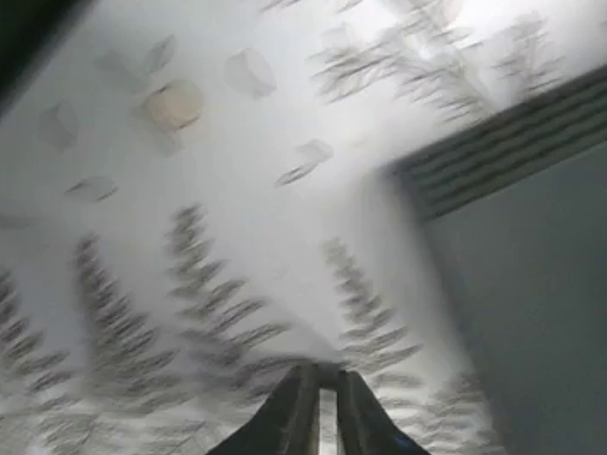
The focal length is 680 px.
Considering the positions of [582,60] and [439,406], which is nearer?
[582,60]

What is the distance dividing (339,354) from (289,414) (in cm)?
3.7

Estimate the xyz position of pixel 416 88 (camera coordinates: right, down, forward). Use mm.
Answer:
(20, -25, 123)

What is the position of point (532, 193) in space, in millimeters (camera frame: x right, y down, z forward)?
(38, -6, 113)

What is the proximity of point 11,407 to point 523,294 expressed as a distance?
0.106 meters

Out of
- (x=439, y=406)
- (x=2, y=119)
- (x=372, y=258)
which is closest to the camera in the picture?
(x=2, y=119)

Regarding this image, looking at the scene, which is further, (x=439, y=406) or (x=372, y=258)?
(x=439, y=406)

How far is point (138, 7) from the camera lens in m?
0.112

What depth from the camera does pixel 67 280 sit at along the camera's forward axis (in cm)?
13.0

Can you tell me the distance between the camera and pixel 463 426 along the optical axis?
161mm

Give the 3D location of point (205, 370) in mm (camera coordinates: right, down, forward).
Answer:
(-21, 31, 143)

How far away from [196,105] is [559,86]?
6.6cm

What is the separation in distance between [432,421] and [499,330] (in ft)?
0.167

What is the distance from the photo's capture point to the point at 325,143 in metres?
0.125

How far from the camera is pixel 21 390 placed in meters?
0.139

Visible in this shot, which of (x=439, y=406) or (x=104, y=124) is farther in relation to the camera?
(x=439, y=406)

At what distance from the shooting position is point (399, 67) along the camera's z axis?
0.121 metres

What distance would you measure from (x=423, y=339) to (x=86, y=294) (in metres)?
0.072

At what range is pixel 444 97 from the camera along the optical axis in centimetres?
12.5

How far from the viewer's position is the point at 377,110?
124 millimetres

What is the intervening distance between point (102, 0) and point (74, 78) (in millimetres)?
13

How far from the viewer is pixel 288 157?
0.412 feet

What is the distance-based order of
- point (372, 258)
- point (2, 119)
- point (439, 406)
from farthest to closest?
point (439, 406) > point (372, 258) > point (2, 119)
